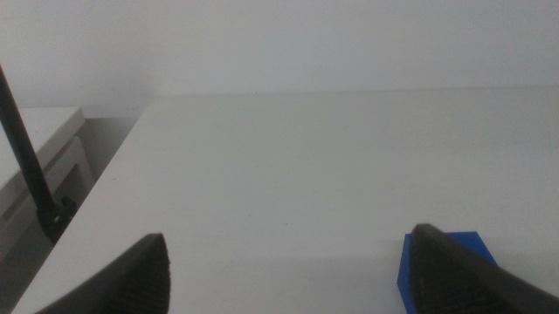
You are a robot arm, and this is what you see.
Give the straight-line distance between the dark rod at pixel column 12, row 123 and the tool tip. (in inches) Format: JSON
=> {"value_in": 15.5}
